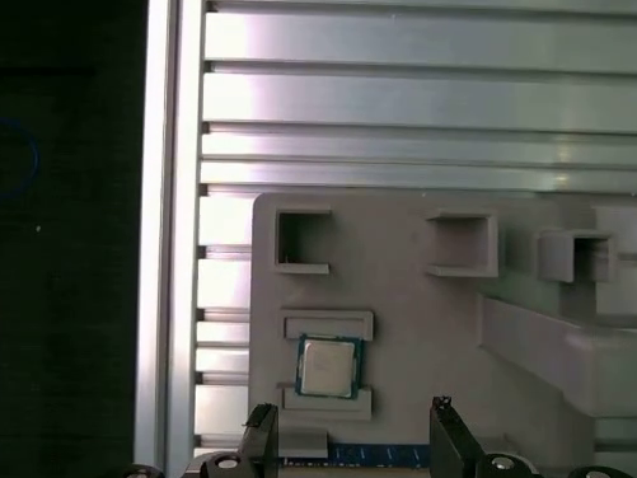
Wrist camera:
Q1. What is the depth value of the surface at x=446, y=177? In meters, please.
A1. About 0.323 m.

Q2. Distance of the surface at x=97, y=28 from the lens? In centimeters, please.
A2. About 117.5 cm.

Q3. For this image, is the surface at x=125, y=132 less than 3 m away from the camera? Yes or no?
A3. Yes.

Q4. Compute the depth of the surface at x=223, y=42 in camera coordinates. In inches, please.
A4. About 12.7 in.

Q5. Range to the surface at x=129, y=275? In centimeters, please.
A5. About 118.0 cm.

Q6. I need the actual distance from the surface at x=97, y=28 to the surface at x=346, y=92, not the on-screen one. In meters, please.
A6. About 1.088 m.

